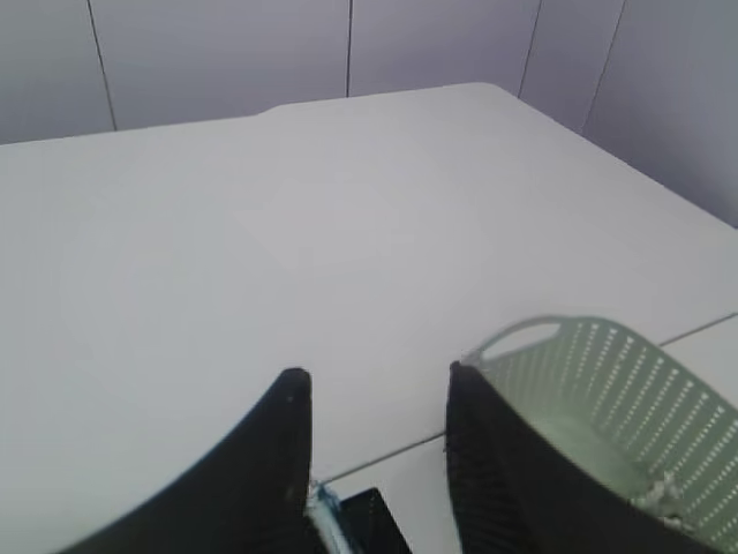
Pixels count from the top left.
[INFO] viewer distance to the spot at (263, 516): 7.4 cm
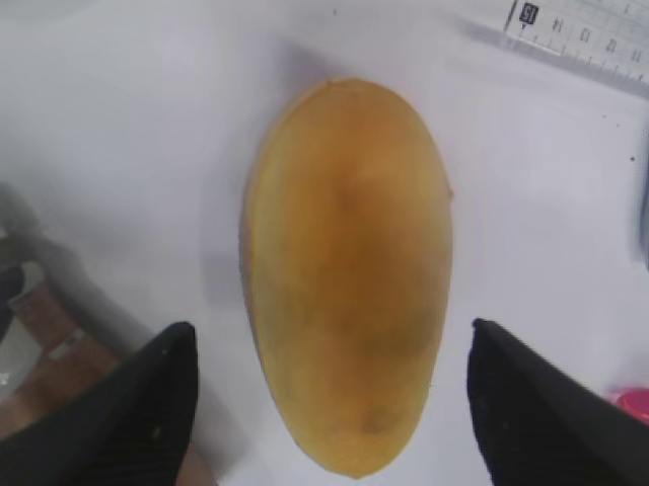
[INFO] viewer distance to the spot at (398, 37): 16.0 cm
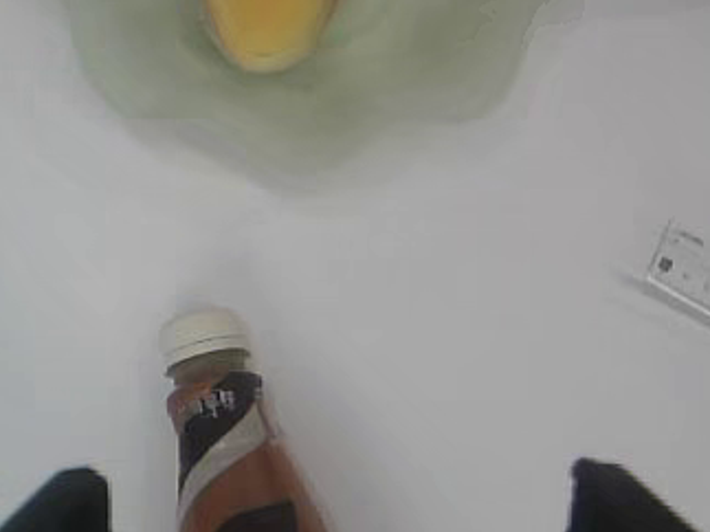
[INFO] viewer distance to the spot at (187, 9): 44.8 cm
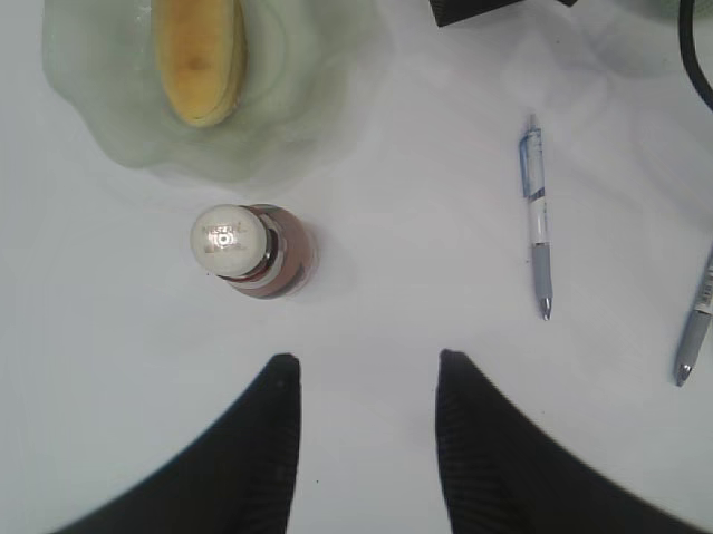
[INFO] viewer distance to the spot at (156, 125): 39.1 cm
